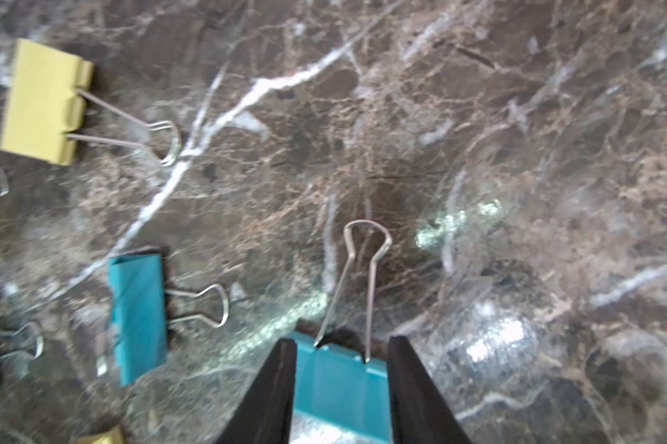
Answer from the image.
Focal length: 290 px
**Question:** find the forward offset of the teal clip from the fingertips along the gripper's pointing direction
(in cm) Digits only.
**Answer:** 1.3

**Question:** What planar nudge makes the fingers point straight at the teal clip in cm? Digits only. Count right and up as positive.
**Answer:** [0.1, -3.6]

